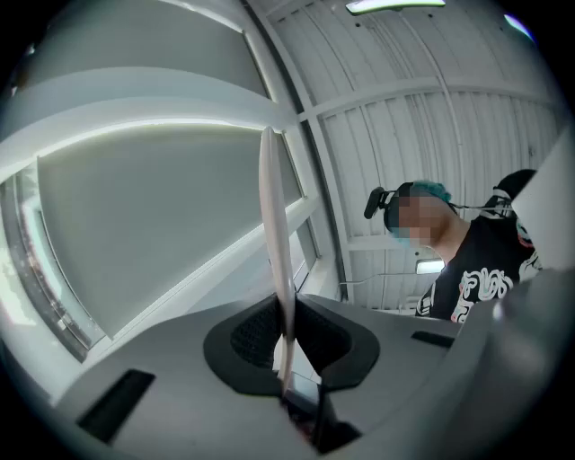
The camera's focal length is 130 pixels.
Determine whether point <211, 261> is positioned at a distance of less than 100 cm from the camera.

Yes.

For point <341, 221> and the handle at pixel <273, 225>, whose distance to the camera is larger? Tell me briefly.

Point <341, 221>.

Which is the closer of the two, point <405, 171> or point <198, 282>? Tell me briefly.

Going with point <198, 282>.

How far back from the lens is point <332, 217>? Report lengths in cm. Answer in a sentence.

It's about 190 cm away.

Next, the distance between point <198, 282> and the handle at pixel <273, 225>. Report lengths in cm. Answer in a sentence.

They're about 69 cm apart.

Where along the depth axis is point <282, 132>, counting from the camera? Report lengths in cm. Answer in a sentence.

It's roughly 135 cm from the lens.

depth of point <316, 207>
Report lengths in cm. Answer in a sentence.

It's about 162 cm away.

